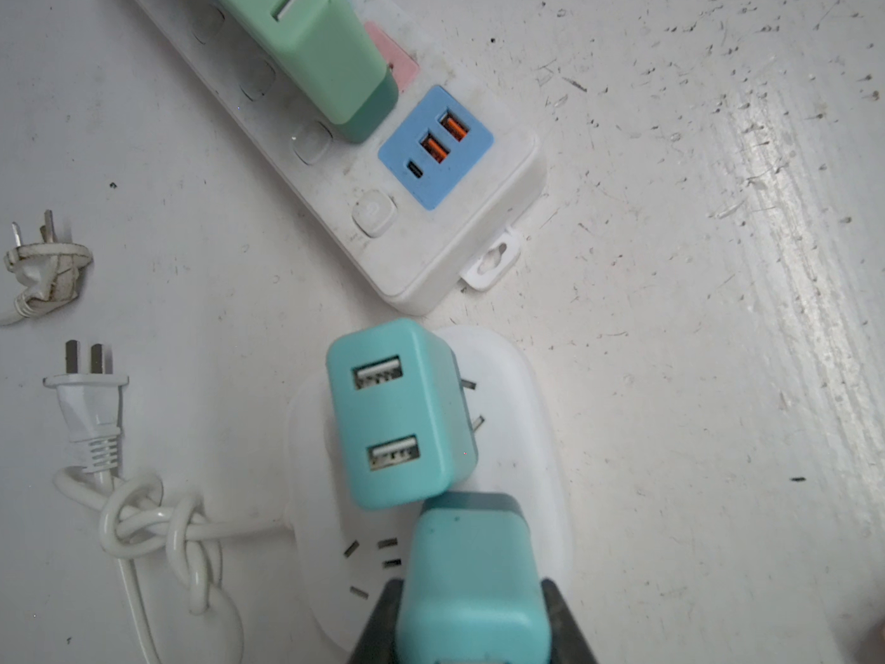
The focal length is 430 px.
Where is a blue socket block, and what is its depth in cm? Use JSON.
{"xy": [440, 143], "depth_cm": 15.8}
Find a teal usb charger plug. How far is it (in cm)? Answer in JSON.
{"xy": [296, 16], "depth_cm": 12.2}
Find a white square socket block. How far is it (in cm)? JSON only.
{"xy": [414, 248], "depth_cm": 15.5}
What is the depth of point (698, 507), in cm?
15.1
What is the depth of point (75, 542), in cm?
22.1
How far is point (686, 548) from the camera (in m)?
0.150
